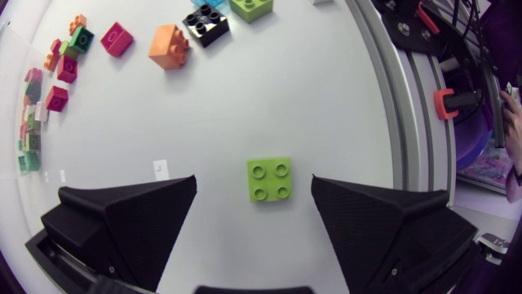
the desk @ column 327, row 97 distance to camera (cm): 15.0
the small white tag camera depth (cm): 15.0
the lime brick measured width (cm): 3.1
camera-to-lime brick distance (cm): 12.8
